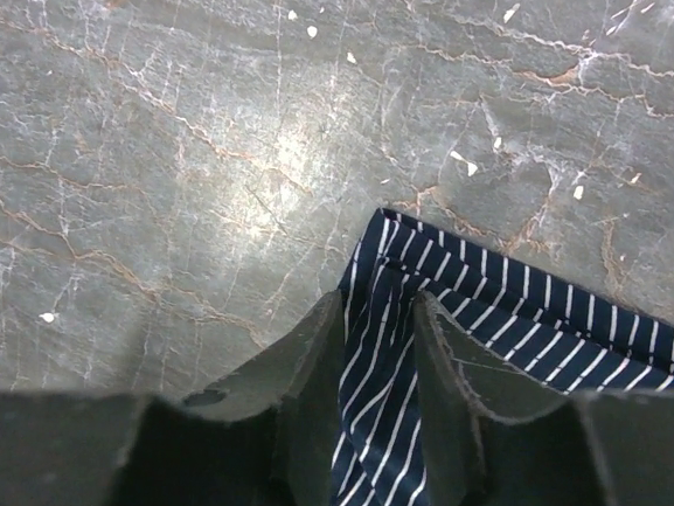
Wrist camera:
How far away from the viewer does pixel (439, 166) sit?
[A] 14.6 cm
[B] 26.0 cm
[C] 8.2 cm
A

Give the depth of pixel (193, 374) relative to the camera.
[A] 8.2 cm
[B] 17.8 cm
B

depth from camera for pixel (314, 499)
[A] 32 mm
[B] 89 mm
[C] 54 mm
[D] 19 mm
B

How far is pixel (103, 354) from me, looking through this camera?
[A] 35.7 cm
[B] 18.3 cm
B

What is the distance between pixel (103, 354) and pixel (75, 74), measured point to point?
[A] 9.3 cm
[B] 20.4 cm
A

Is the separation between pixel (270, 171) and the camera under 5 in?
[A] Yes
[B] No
B

